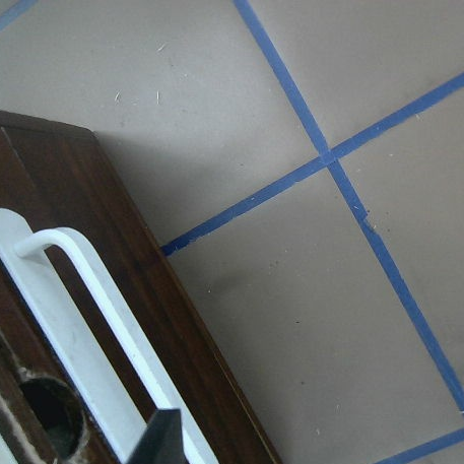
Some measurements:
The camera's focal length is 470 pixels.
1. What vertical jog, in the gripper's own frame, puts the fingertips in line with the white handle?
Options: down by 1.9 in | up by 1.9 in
up by 1.9 in
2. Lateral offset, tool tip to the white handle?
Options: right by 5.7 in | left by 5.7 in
left by 5.7 in
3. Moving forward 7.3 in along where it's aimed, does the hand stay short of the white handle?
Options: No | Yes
No
